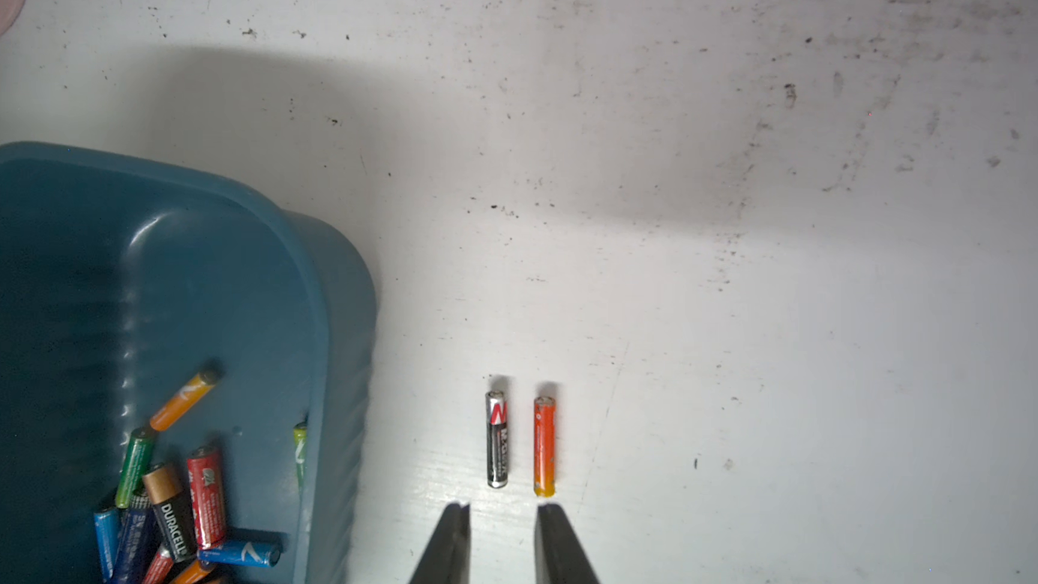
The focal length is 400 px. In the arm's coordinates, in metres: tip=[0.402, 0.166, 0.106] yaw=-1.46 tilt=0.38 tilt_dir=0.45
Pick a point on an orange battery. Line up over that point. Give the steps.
Orange battery: at (200, 384)
Going straight down, the gripper lands at: (520, 388)
Offset right in the image ≈ -0.164 m
Offset up in the image ≈ -0.004 m
Image right, in the arm's axes = (cos(yaw), sin(yaw)) = (cos(-1.46), sin(-1.46)) = (0.111, -0.994)
Image up, in the arm's axes = (-sin(yaw), cos(yaw)) = (0.994, 0.111)
Move = offset right * image right + offset up * image up = -0.164 * (0.111, -0.994) + (-0.004) * (0.994, 0.111) = (-0.022, 0.163) m
New position = tip + move = (0.402, 0.166) + (-0.022, 0.163) = (0.380, 0.329) m
Distance to move = sqrt((-0.022)^2 + 0.163^2) = 0.164 m
Lined up before the move (within 0.02 m)? 0.164 >= 0.02, so no
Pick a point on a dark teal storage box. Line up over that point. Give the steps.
Dark teal storage box: at (116, 269)
Going straight down, the gripper lands at: (520, 388)
Offset right in the image ≈ -0.211 m
Offset up in the image ≈ 0.051 m
Image right, in the arm's axes = (cos(yaw), sin(yaw)) = (cos(-1.46), sin(-1.46)) = (0.111, -0.994)
Image up, in the arm's axes = (-sin(yaw), cos(yaw)) = (0.994, 0.111)
Move = offset right * image right + offset up * image up = -0.211 * (0.111, -0.994) + 0.051 * (0.994, 0.111) = (0.027, 0.215) m
New position = tip + move = (0.402, 0.166) + (0.027, 0.215) = (0.429, 0.381) m
Distance to move = sqrt(0.027^2 + 0.215^2) = 0.217 m
Lined up before the move (within 0.02 m)? 0.217 >= 0.02, so no
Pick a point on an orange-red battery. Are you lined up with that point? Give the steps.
Orange-red battery: at (204, 464)
Going straight down, the gripper lands at: (520, 388)
Offset right in the image ≈ -0.164 m
Offset up in the image ≈ -0.043 m
Image right, in the arm's axes = (cos(yaw), sin(yaw)) = (cos(-1.46), sin(-1.46)) = (0.111, -0.994)
Image up, in the arm's axes = (-sin(yaw), cos(yaw)) = (0.994, 0.111)
Move = offset right * image right + offset up * image up = -0.164 * (0.111, -0.994) + (-0.043) * (0.994, 0.111) = (-0.061, 0.158) m
New position = tip + move = (0.402, 0.166) + (-0.061, 0.158) = (0.341, 0.324) m
Distance to move = sqrt((-0.061)^2 + 0.158^2) = 0.169 m
Lined up (within 0.02 m)? 0.169 >= 0.02, so no
